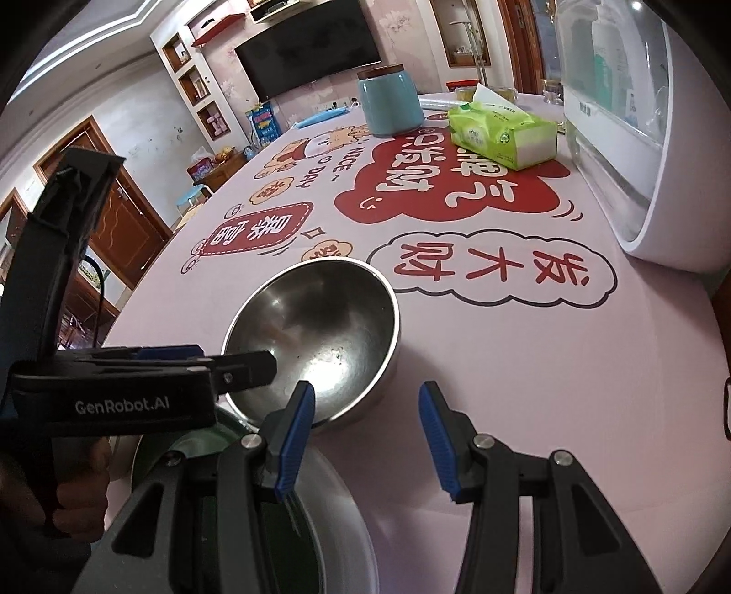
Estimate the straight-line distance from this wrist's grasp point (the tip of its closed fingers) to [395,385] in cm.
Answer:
5.1

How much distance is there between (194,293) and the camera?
0.325 meters

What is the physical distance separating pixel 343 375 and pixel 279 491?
115 millimetres

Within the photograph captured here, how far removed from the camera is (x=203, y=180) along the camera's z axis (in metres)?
2.026

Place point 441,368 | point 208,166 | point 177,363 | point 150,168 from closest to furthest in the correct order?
point 177,363 → point 441,368 → point 208,166 → point 150,168

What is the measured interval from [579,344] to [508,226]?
0.131 meters

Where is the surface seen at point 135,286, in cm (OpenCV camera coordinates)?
(-277.0, -34.6, 248.4)

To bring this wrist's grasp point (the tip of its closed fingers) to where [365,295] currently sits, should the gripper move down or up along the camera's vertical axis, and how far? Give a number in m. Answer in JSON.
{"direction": "up", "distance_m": 0.049}

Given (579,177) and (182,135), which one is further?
(182,135)

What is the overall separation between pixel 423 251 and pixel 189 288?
316 millimetres

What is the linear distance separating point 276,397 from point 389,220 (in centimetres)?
20.7

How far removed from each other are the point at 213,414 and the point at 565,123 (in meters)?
0.452

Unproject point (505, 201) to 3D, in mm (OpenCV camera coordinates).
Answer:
(146, -120, 251)

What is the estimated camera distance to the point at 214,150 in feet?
7.171

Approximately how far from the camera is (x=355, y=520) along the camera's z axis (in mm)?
115

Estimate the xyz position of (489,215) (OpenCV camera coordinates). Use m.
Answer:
(0.121, -0.098, 0.245)

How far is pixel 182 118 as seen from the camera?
2.456 m

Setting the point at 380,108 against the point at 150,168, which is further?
the point at 150,168

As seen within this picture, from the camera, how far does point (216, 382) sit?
0.107 meters

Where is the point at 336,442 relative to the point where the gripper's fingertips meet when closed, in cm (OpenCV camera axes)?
(-2.0, 4.4, 3.5)

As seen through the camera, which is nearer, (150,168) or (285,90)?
(285,90)

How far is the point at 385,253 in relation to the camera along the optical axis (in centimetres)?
25.3

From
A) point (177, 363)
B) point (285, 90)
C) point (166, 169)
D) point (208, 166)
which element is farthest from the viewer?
point (166, 169)

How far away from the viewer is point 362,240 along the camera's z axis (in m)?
0.274

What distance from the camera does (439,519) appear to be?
0.392 ft

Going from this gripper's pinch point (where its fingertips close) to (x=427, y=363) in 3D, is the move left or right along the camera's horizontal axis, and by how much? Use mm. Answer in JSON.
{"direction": "right", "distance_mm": 39}

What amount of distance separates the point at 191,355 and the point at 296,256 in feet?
0.515
